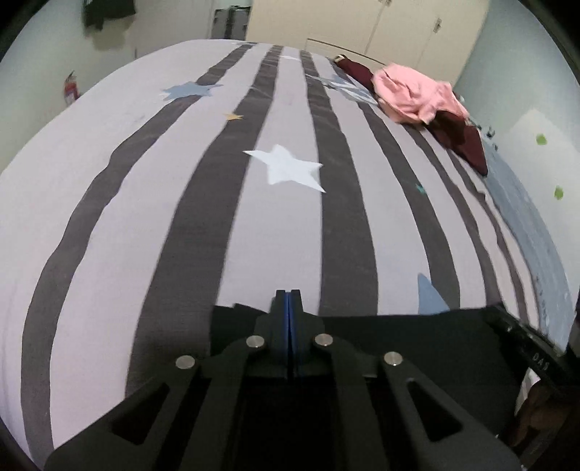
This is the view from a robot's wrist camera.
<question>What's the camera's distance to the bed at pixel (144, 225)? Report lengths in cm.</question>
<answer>12.8 centimeters</answer>
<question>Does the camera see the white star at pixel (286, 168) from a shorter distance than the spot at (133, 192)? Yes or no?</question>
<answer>no</answer>
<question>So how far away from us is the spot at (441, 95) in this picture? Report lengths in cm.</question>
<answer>36.0 centimeters</answer>
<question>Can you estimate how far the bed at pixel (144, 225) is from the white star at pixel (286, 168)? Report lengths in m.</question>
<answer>0.123 meters</answer>
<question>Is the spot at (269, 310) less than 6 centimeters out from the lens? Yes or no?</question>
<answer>no</answer>
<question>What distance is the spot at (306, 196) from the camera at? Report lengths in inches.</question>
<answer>6.7 inches</answer>
